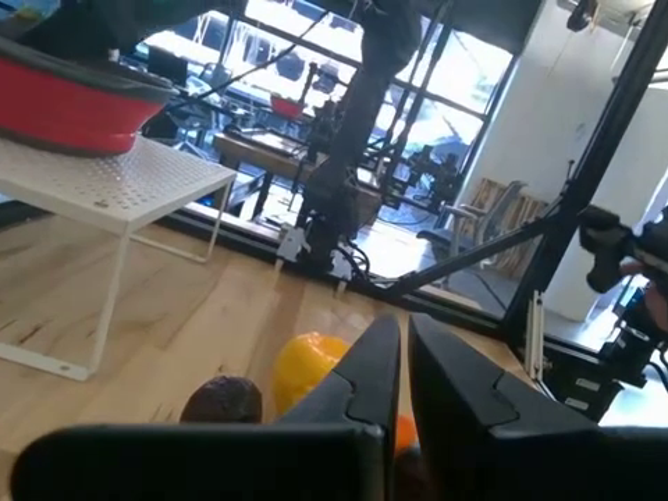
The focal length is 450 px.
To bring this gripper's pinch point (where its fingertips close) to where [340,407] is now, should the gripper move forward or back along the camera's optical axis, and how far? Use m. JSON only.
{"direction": "back", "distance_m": 0.047}

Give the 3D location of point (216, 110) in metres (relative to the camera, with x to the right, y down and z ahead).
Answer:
(-0.963, -1.156, 3.818)

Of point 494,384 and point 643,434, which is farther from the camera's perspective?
point 494,384

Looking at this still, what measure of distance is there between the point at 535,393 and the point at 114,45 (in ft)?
1.451

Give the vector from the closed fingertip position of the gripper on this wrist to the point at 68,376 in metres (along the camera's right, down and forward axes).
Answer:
(-0.218, 0.075, 0.245)

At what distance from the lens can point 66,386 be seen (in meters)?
0.347

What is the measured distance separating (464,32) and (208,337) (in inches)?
165.75

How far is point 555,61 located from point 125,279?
419.7 cm

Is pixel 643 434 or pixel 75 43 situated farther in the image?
pixel 75 43

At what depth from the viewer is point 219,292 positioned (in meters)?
0.576

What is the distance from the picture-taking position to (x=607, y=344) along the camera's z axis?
2.661 feet

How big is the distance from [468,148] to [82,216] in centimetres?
406.7

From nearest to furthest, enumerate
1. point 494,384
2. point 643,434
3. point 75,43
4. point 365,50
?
1. point 643,434
2. point 494,384
3. point 75,43
4. point 365,50

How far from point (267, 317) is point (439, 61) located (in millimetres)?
3940

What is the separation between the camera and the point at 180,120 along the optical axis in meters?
3.980

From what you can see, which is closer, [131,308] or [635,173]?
[131,308]

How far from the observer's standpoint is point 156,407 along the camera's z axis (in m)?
0.356

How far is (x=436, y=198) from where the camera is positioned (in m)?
2.667

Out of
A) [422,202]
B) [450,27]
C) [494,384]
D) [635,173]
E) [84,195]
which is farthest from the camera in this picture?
[450,27]

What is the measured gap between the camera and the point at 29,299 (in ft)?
1.420

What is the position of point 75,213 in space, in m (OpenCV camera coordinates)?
(-0.174, -0.025, 0.318)

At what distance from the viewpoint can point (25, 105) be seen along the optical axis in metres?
0.369

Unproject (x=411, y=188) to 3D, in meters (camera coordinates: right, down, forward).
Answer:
(0.466, -0.370, 2.685)

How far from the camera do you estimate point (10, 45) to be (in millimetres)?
349

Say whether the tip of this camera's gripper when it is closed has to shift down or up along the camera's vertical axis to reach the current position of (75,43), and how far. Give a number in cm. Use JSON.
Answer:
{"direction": "up", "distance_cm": 19.9}

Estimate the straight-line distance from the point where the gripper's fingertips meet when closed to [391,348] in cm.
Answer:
2.7

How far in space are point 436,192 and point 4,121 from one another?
2465 mm
